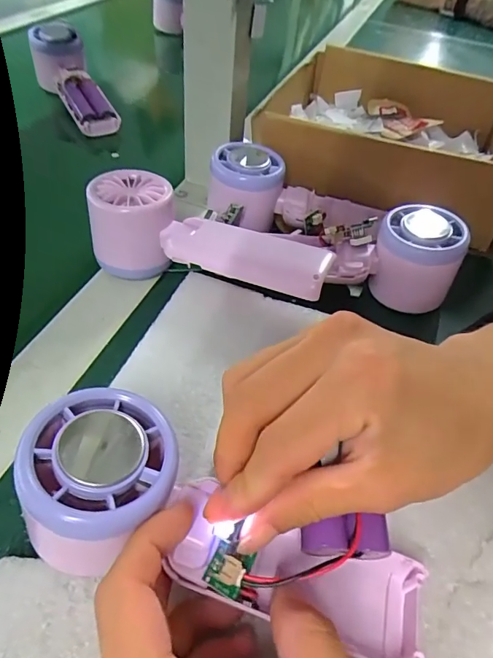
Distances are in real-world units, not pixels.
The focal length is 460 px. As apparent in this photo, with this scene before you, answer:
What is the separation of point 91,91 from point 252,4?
228 millimetres

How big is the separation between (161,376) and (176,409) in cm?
2.3

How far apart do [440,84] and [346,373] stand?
458 millimetres

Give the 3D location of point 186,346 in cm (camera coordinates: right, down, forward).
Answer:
(-3.6, 1.0, 27.3)

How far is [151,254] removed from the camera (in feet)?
1.009

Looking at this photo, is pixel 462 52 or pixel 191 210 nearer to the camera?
pixel 191 210

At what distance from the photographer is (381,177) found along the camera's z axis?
360 mm

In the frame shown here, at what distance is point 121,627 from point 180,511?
0.045 metres

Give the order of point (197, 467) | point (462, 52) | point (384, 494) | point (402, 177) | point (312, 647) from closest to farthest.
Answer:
point (312, 647), point (384, 494), point (197, 467), point (402, 177), point (462, 52)

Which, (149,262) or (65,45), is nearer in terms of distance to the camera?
(149,262)

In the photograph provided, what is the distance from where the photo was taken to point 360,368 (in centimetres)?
14.7

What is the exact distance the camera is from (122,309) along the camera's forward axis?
30.6cm

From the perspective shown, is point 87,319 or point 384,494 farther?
point 87,319

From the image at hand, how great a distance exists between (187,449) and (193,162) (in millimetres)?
272

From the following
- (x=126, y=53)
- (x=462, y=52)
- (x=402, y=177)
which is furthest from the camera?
(x=126, y=53)

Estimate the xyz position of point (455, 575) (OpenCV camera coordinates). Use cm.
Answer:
(9.1, 10.7, 20.1)

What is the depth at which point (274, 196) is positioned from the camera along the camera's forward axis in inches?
13.32

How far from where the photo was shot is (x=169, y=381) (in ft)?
0.839

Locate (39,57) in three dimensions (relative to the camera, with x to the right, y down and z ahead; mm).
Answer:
(-222, -290, 494)

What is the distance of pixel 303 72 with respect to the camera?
0.445 metres

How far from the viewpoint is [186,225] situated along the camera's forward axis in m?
0.307

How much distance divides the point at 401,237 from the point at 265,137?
0.472ft

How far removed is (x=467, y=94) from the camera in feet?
1.579
